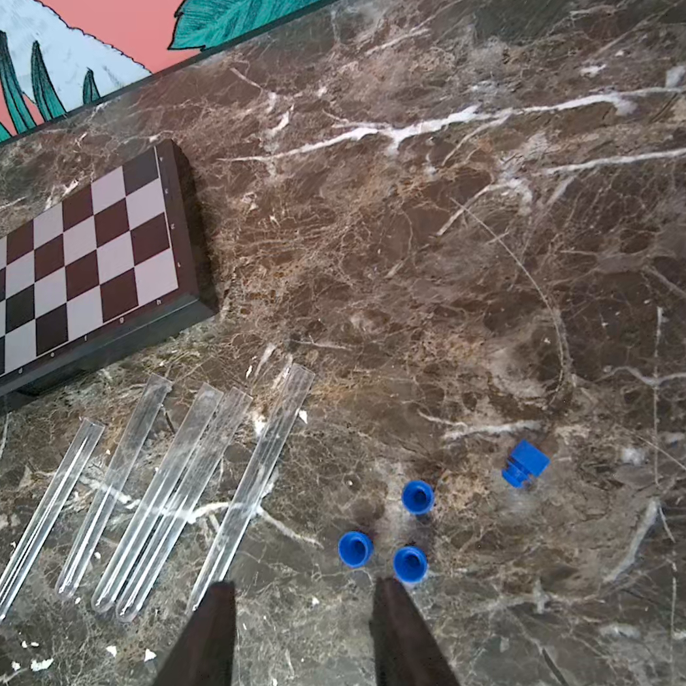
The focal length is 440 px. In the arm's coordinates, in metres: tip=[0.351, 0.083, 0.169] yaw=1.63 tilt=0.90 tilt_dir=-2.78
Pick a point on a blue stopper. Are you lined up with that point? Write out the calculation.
Blue stopper: at (409, 559)
Where the gripper would land, going straight down: (403, 567)
Offset right in the picture ≈ 0.005 m
Offset up in the picture ≈ 0.005 m
Picture right, in the arm's axes = (cos(yaw), sin(yaw)) = (cos(1.63), sin(1.63)) = (-0.059, 0.998)
Picture up, in the arm's axes = (-sin(yaw), cos(yaw)) = (-0.998, -0.059)
Move = offset right × picture right + offset up × picture up = 0.005 × (-0.059, 0.998) + 0.005 × (-0.998, -0.059) = (-0.005, 0.005) m
Target = tip + move = (0.351, 0.083) + (-0.005, 0.005) = (0.346, 0.088) m
Length of the move = √((-0.005)² + 0.005²) = 0.007 m
Lined up (within 0.02 m)? 0.007 < 0.02, so yes
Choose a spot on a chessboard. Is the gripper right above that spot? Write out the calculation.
Chessboard: at (91, 284)
Where the gripper would land, going straight down: (403, 567)
Offset right in the picture ≈ -0.214 m
Offset up in the picture ≈ 0.179 m
Picture right, in the arm's axes = (cos(yaw), sin(yaw)) = (cos(1.63), sin(1.63)) = (-0.059, 0.998)
Picture up, in the arm's axes = (-sin(yaw), cos(yaw)) = (-0.998, -0.059)
Move = offset right × picture right + offset up × picture up = -0.214 × (-0.059, 0.998) + 0.179 × (-0.998, -0.059) = (-0.166, -0.224) m
Target = tip + move = (0.351, 0.083) + (-0.166, -0.224) = (0.185, -0.141) m
Length of the move = √((-0.166)² + (-0.224)²) = 0.279 m
Lined up (within 0.02 m)? 0.279 ≥ 0.02, so no
